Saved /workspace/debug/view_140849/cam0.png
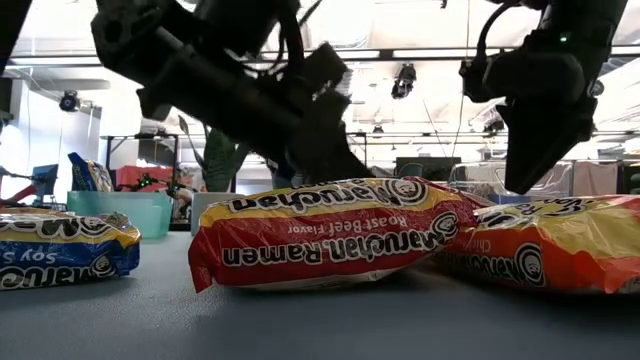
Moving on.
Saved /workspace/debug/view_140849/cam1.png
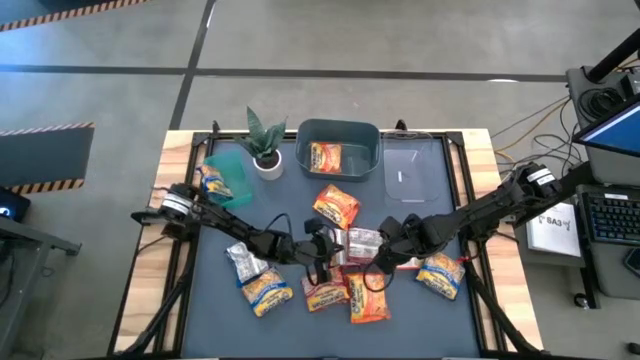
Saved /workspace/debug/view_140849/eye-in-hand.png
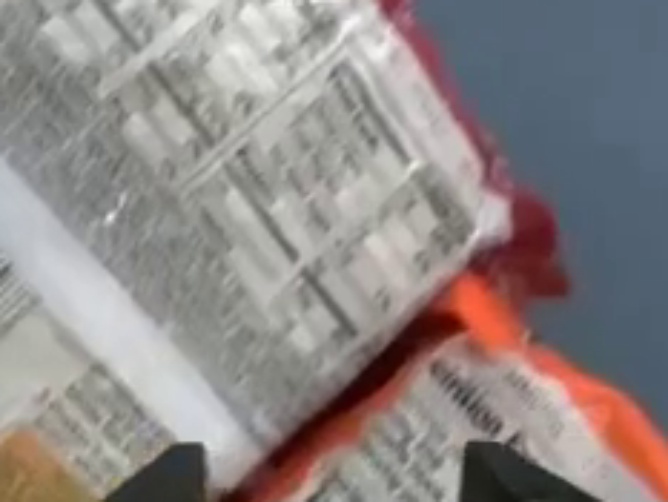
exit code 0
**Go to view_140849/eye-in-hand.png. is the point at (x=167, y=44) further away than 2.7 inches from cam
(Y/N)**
Y

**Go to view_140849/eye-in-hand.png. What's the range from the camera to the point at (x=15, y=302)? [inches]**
about 4.7 inches

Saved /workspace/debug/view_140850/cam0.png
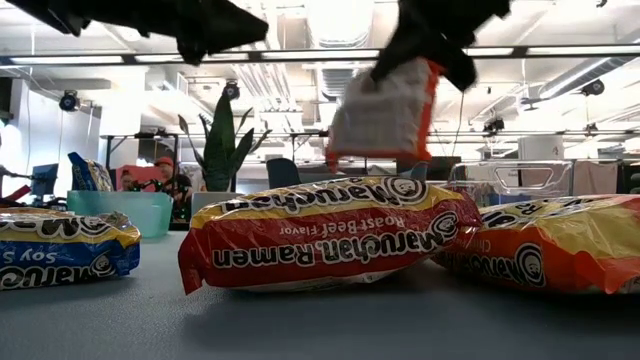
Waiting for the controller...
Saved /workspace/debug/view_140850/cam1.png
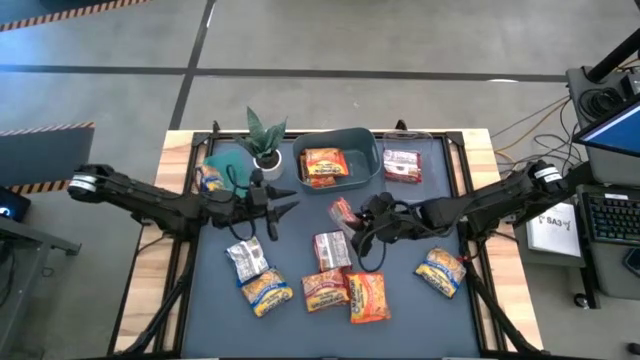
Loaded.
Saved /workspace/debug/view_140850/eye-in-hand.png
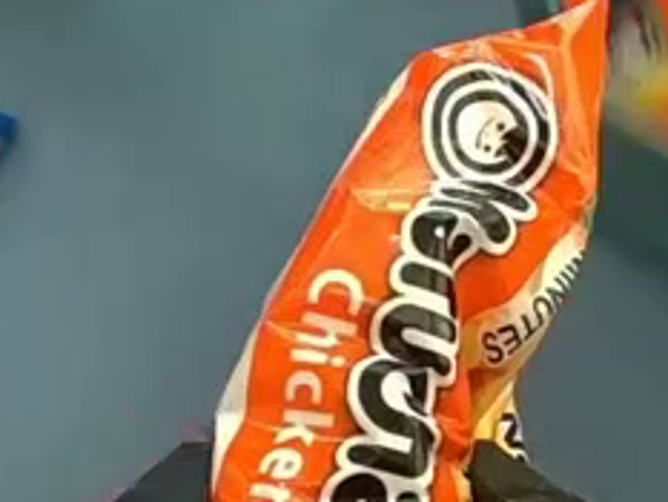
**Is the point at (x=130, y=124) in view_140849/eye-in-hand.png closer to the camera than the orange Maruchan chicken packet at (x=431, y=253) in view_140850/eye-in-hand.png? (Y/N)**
N

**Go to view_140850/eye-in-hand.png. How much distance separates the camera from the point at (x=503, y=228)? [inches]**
about 3.9 inches

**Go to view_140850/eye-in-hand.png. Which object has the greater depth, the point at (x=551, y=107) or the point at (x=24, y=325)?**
the point at (x=24, y=325)

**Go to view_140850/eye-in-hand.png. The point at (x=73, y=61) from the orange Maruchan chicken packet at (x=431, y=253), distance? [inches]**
about 14.7 inches

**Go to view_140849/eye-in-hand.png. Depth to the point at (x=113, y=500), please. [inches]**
about 3.4 inches

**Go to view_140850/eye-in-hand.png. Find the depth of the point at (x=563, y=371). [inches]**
about 11.9 inches

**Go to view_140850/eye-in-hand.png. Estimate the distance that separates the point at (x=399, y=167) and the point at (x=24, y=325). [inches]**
about 10.9 inches

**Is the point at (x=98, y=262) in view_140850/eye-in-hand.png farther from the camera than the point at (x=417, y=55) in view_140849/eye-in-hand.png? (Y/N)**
Y

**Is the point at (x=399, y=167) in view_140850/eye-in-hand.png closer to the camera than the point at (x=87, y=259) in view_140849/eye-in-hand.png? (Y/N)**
Y

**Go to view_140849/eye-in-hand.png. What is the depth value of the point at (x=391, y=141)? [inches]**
about 5.3 inches

